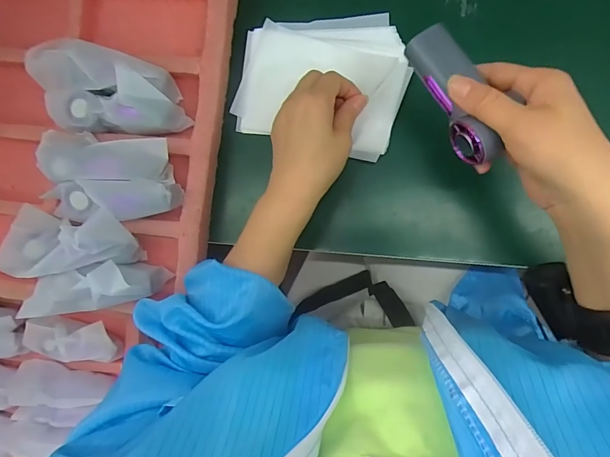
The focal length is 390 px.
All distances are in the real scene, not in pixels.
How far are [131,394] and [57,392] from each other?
1.193 ft

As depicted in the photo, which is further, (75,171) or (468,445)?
(75,171)

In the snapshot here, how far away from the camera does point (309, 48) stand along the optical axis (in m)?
0.389

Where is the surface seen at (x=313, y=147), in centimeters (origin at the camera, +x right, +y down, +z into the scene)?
(0.7, -6.6, 31.7)

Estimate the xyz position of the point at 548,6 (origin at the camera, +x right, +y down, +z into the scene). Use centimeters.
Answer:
(22.8, -20.8, 36.3)

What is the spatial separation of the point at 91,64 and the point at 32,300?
23.4 cm

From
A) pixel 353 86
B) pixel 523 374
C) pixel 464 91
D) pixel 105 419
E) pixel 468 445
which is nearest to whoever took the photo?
pixel 468 445

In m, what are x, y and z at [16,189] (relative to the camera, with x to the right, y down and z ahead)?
(-0.333, -0.045, 0.447)

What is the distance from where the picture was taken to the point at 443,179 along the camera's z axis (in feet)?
1.332

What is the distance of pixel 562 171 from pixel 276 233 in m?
0.206

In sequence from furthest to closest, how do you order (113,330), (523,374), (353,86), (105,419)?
(113,330) > (353,86) > (105,419) > (523,374)

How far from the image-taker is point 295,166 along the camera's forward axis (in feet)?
1.056

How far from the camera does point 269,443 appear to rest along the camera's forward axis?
0.693 ft

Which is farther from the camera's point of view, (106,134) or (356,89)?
(106,134)

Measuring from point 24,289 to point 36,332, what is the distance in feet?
0.499

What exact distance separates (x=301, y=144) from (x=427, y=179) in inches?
6.25

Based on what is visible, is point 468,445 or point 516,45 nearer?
point 468,445

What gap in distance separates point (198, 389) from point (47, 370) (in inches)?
17.11

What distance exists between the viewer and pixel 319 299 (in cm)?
54.8

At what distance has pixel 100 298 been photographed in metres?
0.367

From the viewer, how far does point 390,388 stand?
23.1 cm

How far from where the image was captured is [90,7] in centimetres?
41.3

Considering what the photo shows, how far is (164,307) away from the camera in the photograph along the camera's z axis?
321mm
